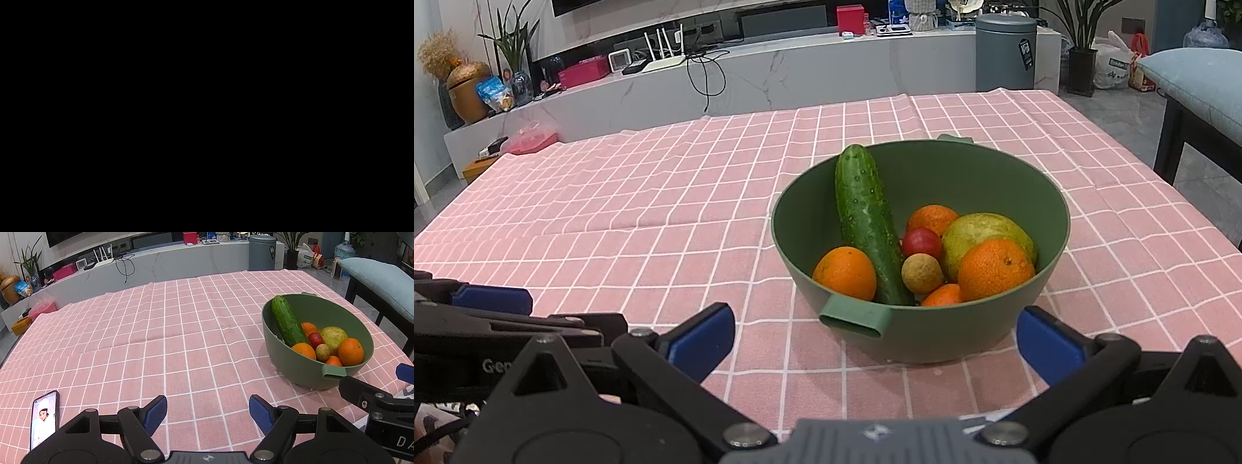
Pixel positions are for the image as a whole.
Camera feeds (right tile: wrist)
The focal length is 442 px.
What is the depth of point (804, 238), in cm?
31.1
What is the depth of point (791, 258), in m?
0.278
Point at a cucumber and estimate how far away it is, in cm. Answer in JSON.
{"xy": [867, 220], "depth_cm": 29.8}
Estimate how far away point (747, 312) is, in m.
0.313
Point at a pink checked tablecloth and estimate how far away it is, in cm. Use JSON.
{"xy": [649, 184], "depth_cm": 51.3}
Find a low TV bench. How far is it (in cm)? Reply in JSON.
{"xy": [766, 74], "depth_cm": 171.1}
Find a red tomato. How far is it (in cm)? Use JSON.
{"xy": [922, 241], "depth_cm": 29.2}
